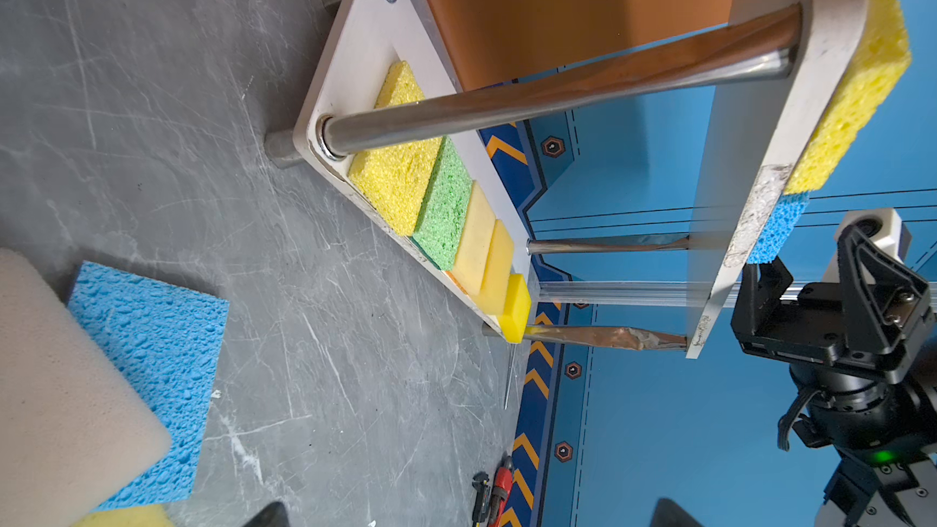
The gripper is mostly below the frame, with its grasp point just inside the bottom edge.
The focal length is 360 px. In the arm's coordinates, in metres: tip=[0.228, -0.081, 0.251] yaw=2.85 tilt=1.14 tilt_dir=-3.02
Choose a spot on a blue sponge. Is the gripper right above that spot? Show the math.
Blue sponge: at (154, 325)
Spot straight below the gripper: (115, 409)
Gap right in the image ≈ 0.033 m
Gap up in the image ≈ 0.034 m
Image right, in the arm's axes = (cos(yaw), sin(yaw)) = (cos(2.85), sin(2.85)) = (-0.958, 0.287)
Image up, in the arm's axes = (-sin(yaw), cos(yaw)) = (-0.287, -0.958)
Move = gap right × image right + gap up × image up = 0.033 × (-0.958, 0.287) + 0.034 × (-0.287, -0.958) = (-0.041, -0.023) m
Target = tip + move = (0.228, -0.081) + (-0.041, -0.023) = (0.187, -0.104) m
Distance to move = √((-0.041)² + (-0.023)²) = 0.047 m
Lined up (within 0.02 m)? 0.047 ≥ 0.02, so no
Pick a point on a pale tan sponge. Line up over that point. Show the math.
Pale tan sponge: at (63, 434)
Spot straight below the gripper: (115, 409)
Gap right in the image ≈ -0.017 m
Gap up in the image ≈ -0.006 m
Image right, in the arm's axes = (cos(yaw), sin(yaw)) = (cos(2.85), sin(2.85)) = (-0.958, 0.287)
Image up, in the arm's axes = (-sin(yaw), cos(yaw)) = (-0.287, -0.958)
Move = gap right × image right + gap up × image up = -0.017 × (-0.958, 0.287) + (-0.006) × (-0.287, -0.958) = (0.018, 0.001) m
Target = tip + move = (0.228, -0.081) + (0.018, 0.001) = (0.246, -0.080) m
Distance to move = √(0.018² + 0.001²) = 0.018 m
Lined up before moving (within 0.02 m)? 0.018 < 0.02, so yes
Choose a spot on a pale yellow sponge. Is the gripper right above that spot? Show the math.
Pale yellow sponge: at (880, 60)
Spot straight below the gripper: (115, 409)
Gap right in the image ≈ 0.119 m
Gap up in the image ≈ 0.136 m
Image right, in the arm's axes = (cos(yaw), sin(yaw)) = (cos(2.85), sin(2.85)) = (-0.958, 0.287)
Image up, in the arm's axes = (-sin(yaw), cos(yaw)) = (-0.287, -0.958)
Move = gap right × image right + gap up × image up = 0.119 × (-0.958, 0.287) + 0.136 × (-0.287, -0.958) = (-0.153, -0.096) m
Target = tip + move = (0.228, -0.081) + (-0.153, -0.096) = (0.075, -0.177) m
Distance to move = √((-0.153)² + (-0.096)²) = 0.181 m
Lined up (within 0.02 m)? 0.181 ≥ 0.02, so no
